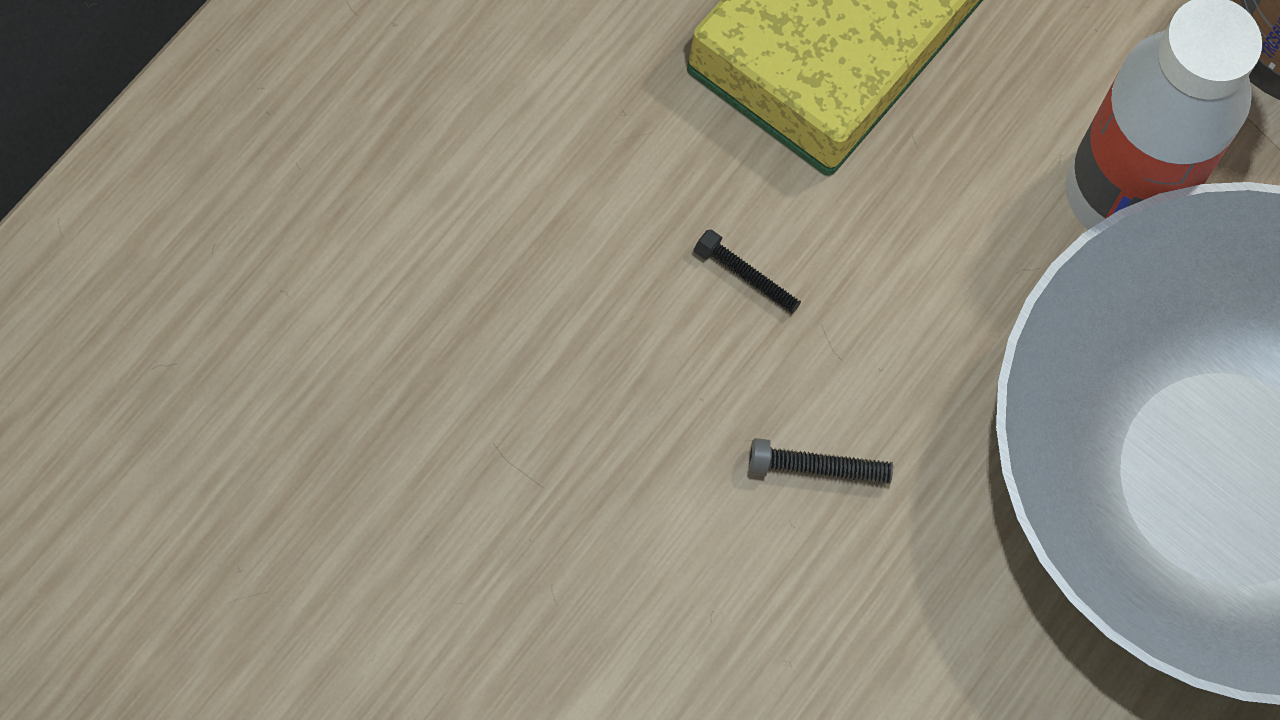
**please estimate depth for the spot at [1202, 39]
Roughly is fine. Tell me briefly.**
Roughly 848 mm from the viewpoint.

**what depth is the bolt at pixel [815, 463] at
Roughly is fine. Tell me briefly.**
It's about 902 mm away.

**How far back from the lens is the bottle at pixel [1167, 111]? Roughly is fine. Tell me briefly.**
Close to 865 mm.

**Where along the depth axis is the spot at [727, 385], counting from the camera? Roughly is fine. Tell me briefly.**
It's roughly 919 mm from the lens.

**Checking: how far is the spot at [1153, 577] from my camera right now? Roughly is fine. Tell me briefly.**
It's about 901 mm away.

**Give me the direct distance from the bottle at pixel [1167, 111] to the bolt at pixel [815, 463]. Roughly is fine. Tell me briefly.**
164 mm

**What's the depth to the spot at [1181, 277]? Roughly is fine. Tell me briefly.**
I'd estimate 923 mm.

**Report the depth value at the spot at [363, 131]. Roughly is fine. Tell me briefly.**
943 mm.

